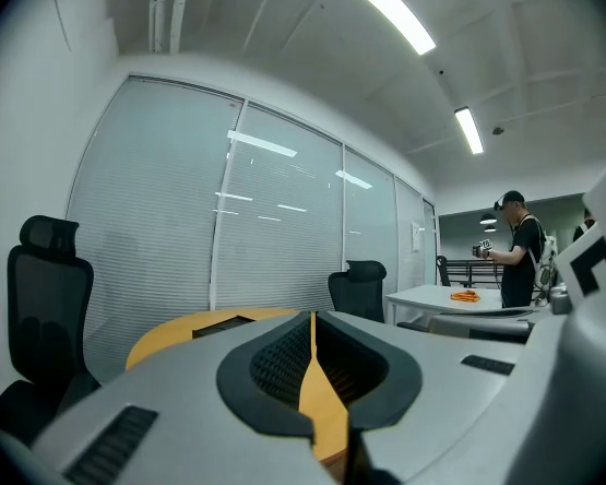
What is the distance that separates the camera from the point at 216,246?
97.6cm

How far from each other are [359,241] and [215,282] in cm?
133.7

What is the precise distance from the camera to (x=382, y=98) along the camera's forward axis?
1830mm

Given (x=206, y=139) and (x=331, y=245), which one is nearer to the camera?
(x=206, y=139)

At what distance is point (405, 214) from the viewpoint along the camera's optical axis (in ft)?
7.311

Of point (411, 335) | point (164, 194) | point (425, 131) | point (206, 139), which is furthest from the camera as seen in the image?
point (425, 131)

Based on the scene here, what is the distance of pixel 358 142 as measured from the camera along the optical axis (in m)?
1.748

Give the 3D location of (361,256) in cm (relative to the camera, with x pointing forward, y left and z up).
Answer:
(164.4, -61.0, -14.5)

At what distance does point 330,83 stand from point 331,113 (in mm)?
564

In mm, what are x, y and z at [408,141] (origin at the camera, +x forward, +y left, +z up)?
(2596, -2107, 2022)

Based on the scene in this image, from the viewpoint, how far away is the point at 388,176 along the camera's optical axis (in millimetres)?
2037

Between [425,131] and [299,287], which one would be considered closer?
[299,287]

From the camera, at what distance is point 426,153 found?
9.223ft

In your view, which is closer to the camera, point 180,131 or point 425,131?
point 180,131

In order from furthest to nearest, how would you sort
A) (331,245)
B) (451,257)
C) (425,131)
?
(451,257), (425,131), (331,245)

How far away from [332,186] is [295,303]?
1082mm

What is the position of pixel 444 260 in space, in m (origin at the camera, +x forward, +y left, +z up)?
(1.984, -2.116, -0.294)

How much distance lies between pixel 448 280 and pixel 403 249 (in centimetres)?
88.1

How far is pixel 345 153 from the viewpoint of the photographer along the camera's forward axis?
1.613 m

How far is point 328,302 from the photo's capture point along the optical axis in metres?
1.389

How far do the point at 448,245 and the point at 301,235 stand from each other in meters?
3.850

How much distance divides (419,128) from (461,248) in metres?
2.769

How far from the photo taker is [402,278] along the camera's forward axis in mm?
2085
